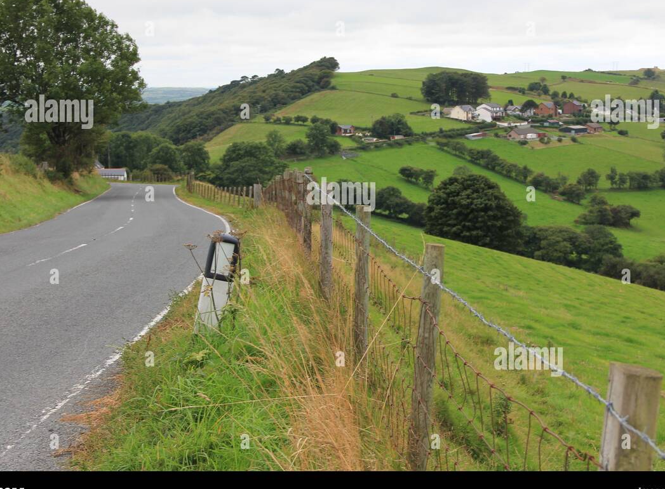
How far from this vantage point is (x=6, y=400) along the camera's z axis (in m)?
5.80

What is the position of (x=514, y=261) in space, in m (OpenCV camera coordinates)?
(9.76, 0.94, 34.48)

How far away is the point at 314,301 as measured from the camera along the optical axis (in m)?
6.47

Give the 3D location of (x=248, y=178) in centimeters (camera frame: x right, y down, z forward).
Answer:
(-994, -775, 7581)

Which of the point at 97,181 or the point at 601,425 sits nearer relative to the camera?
the point at 601,425

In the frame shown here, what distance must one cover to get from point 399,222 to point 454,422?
66.8m

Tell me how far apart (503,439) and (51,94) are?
39412 millimetres

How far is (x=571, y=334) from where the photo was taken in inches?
673

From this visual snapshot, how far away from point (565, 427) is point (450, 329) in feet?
10.3

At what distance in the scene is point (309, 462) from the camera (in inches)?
156

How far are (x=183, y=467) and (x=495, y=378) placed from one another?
20.7 ft

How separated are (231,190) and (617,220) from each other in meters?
52.0

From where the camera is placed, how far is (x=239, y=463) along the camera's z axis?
13.8ft

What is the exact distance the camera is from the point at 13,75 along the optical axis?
41.1m

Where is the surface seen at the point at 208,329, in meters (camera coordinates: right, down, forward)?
(-1.23, 0.84, 6.44)

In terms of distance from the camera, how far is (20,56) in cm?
4147

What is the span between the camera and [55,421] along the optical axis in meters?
5.35

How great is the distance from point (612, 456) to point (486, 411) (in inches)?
233

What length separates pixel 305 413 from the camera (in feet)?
14.2

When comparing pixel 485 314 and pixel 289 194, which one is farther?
pixel 485 314
